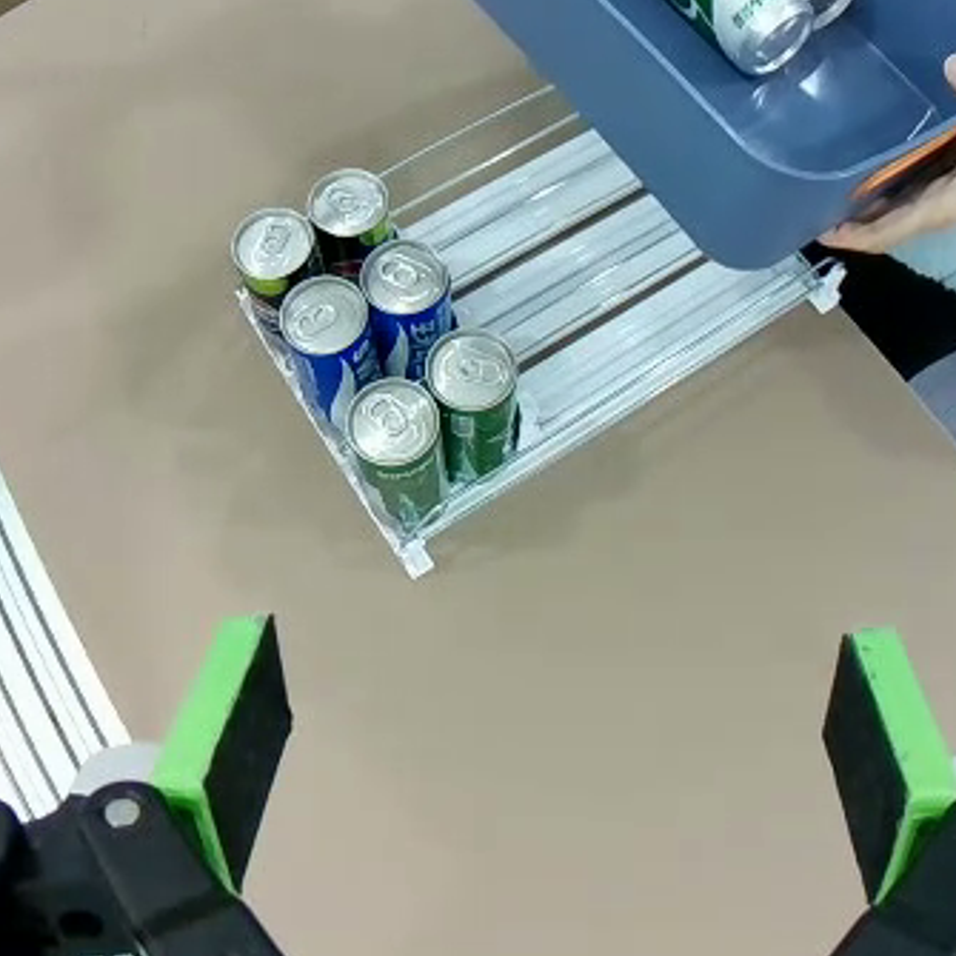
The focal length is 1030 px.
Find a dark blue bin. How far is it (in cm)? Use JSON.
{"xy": [754, 164], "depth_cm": 42.9}
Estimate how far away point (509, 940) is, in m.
0.564
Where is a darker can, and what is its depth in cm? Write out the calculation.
Position in the image: (349, 206)
Edges: (314, 229), (390, 218)
Size in pixels = √((390 − 314)² + (229 − 218)²) = 77 px
Real size ≈ 4.9 cm
Distance from the camera = focal length × real size ÷ size in pixels = 1030 × 4.9 ÷ 77 = 65.5 cm
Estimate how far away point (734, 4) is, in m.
0.500
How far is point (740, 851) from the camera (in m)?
0.591
